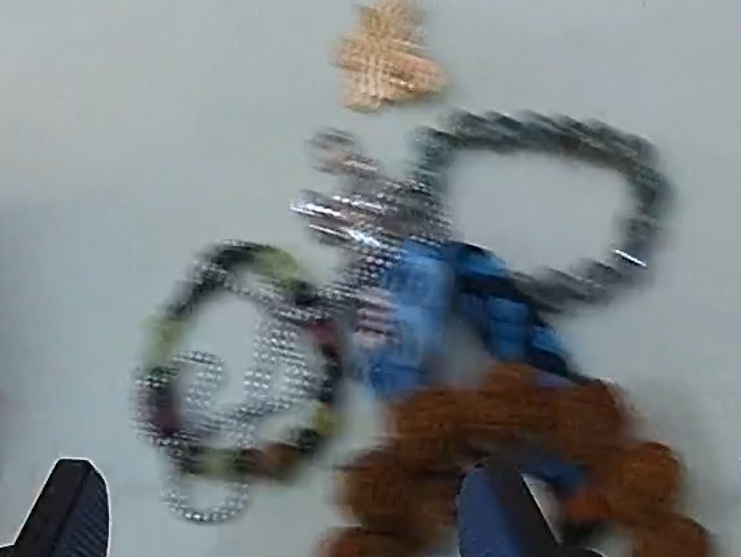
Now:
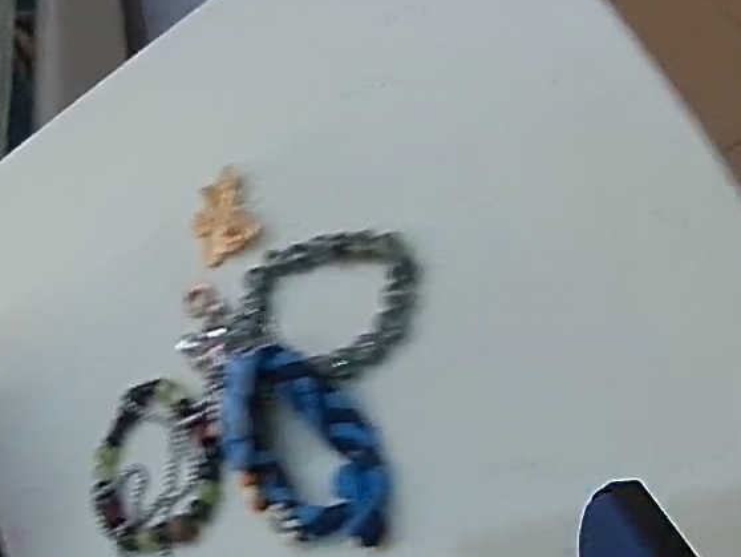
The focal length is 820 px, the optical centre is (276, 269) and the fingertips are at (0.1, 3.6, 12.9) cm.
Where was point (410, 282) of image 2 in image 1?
[661, 211]
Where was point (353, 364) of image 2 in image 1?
[571, 298]
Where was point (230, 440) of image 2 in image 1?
[392, 362]
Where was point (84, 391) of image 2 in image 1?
[125, 228]
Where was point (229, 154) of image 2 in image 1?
out of view
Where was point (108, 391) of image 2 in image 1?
[168, 238]
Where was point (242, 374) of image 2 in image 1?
[437, 276]
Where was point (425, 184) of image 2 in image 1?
[668, 90]
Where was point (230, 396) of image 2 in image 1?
[417, 306]
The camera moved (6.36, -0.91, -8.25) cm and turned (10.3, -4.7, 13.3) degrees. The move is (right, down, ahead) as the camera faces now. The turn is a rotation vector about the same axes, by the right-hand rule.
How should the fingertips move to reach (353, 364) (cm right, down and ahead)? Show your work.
Match in image 1: (571, 298)
Lens distortion: small
With the camera's turn undone = (571, 298) rotated by (-10.3, 4.7, -13.3) degrees = (671, 369)
Shift in x = 671 - 353 = 318 px
Pixels from centre = 671 - 276 = 395 px
Depth = (focal length × move right - pixels from centre × move ahead) / shift = (820 × 6.36 - 395 × (-8.25)) / 318 = (5215.2 - (-3258.75)) / 318 = 8473.95 / 318 = 26.6 cm
Right of the camera = (x - centre x) × depth / focal length = (353 - 276) × 26.6 / 820 = 2.5 cm
Down from the camera = (y - centre y) × depth / focal length = (364 - 269) × 26.6 / 820 = 3.1 cm
From the fingertips = (right, down, depth) - fingertips = (2.5, 3.1, 26.6) - (0.1, 3.6, 12.9) = (2.4, -0.5, 13.7) cm
Would closing now pinch that exact spot? no
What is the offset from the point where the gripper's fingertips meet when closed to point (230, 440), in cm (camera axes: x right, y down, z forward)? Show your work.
Match in image 1: (392, 362)
Lens distortion: small
With the camera's turn undone = (392, 362) rotated by (-10.3, 4.7, -13.3) degrees = (503, 478)
Shift in x = 503 - 230 = 273 px
Pixels from centre = 503 - 276 = 227 px
Depth = (focal length × move right - pixels from centre × move ahead) / shift = (820 × 6.36 - 227 × (-8.25)) / 273 = (5215.2 - (-1872.75)) / 273 = 7087.95 / 273 = 26.0 cm
Right of the camera = (x - centre x) × depth / focal length = (230 - 276) × 26.0 / 820 = -1.5 cm
Down from the camera = (y - centre y) × depth / focal length = (440 - 269) × 26.0 / 820 = 5.4 cm
From the fingertips = (right, down, depth) - fingertips = (-1.5, 5.4, 26.0) - (0.1, 3.6, 12.9) = (-1.6, 1.8, 13.1) cm
Would closing now pinch that exact spot? no
